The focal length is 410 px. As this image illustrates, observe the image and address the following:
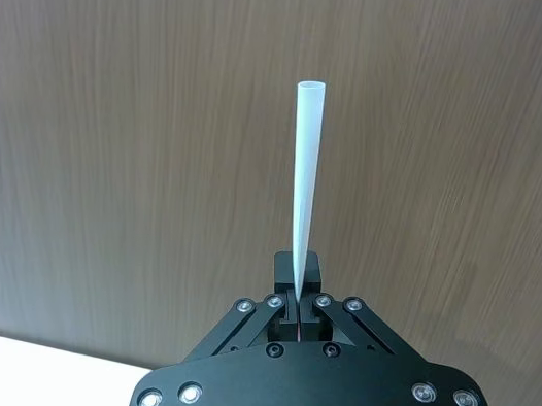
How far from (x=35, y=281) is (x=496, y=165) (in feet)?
1.29

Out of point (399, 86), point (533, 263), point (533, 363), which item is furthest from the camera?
point (533, 363)

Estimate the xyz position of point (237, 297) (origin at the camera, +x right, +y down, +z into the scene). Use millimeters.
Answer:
(-28, 80, 344)

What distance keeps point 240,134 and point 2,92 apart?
0.607 ft

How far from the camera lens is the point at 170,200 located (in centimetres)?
31.8

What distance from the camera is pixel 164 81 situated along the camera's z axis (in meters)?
0.28

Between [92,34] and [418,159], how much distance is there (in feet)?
0.79

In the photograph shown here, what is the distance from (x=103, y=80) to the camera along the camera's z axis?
0.29 metres

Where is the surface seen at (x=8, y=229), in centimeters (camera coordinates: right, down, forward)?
(-23.0, 2.3, 35.1)

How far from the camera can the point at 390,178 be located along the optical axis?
0.940ft

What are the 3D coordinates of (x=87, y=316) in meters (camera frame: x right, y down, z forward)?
(-0.173, 0.107, 0.376)

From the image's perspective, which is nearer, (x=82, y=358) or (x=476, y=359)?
(x=476, y=359)

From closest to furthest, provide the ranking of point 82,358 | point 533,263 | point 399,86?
point 399,86 → point 533,263 → point 82,358

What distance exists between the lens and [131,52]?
0.911 feet

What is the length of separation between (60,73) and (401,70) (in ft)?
0.78

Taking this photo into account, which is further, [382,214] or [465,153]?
[382,214]

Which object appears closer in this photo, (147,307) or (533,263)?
(533,263)

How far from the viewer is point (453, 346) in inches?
12.97

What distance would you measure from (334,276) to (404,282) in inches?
2.13

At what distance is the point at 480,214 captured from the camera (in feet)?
0.94

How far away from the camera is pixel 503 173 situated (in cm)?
27.4

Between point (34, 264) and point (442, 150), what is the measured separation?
353 millimetres

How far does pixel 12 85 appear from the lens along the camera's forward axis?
29.9 centimetres
